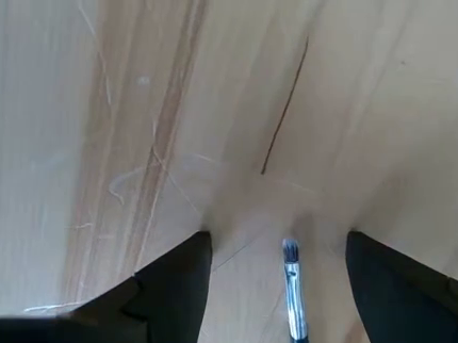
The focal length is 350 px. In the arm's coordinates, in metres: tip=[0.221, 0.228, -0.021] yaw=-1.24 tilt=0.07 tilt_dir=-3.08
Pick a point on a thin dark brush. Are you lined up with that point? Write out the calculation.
Thin dark brush: pixel (290, 245)
Where the gripper would land: (283, 247)
Gap right in the image ≈ 0.001 m
Gap up in the image ≈ 0.006 m
Image right, in the arm's axes = (cos(yaw), sin(yaw)) = (cos(-1.24), sin(-1.24)) = (0.325, -0.946)
Image up, in the arm's axes = (-sin(yaw), cos(yaw)) = (0.946, 0.325)
Move = gap right * image right + gap up * image up = 0.001 * (0.325, -0.946) + 0.006 * (0.946, 0.325) = (0.006, 0.001) m
Goal = tip + move = (0.221, 0.228) + (0.006, 0.001) = (0.227, 0.229) m
Length of the move = sqrt(0.006^2 + 0.001^2) = 0.006 m
Lined up (within 0.02 m)? 0.006 < 0.02, so yes
